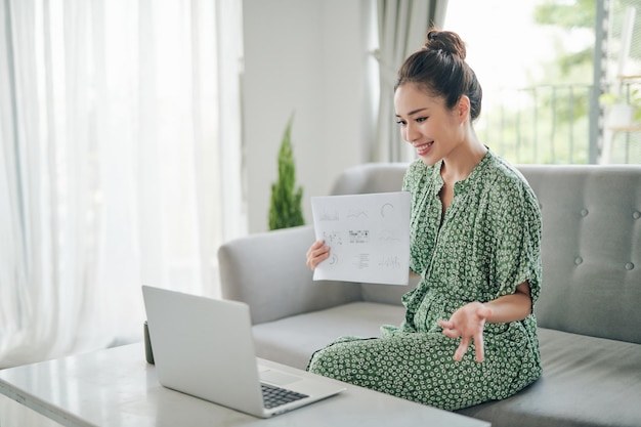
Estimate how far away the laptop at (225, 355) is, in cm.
147.3
